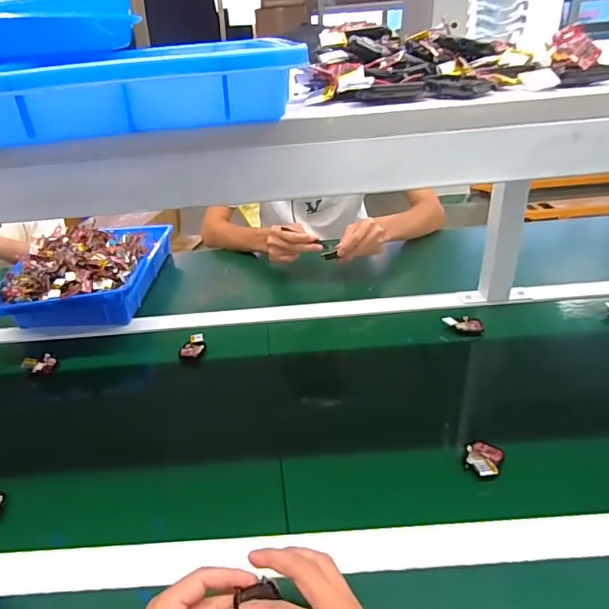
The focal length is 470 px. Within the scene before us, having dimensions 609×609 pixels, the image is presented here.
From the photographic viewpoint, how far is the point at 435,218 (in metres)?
1.066

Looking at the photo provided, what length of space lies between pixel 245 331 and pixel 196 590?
450 millimetres

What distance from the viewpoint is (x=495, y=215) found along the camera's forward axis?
0.795 meters

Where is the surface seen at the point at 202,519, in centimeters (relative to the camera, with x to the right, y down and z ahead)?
(-12.0, 24.3, 55.9)

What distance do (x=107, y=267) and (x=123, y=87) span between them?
1.831ft

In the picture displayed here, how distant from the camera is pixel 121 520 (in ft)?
1.712

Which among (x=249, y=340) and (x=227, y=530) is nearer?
(x=227, y=530)

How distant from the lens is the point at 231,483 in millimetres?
582

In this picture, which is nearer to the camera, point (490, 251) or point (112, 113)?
point (112, 113)

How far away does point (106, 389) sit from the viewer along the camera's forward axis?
864 millimetres

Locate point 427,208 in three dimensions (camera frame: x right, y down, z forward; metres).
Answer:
(0.260, -0.211, 1.043)

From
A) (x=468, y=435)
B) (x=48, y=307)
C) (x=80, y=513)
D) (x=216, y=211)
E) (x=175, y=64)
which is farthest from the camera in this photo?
(x=216, y=211)

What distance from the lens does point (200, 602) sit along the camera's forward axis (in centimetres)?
40.2

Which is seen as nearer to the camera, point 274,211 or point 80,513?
point 80,513

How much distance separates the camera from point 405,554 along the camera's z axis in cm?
51.1

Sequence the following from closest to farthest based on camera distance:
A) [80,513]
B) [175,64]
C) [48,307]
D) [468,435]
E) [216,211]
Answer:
[175,64] < [80,513] < [48,307] < [468,435] < [216,211]

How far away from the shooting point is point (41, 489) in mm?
529

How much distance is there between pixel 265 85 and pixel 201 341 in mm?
556

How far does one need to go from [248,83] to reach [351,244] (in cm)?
62.5

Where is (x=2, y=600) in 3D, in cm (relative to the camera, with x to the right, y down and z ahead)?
(-27.1, 26.3, 42.3)

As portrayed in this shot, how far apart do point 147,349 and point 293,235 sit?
34.7cm

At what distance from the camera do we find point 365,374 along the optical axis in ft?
4.103

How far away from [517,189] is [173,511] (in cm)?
66.4
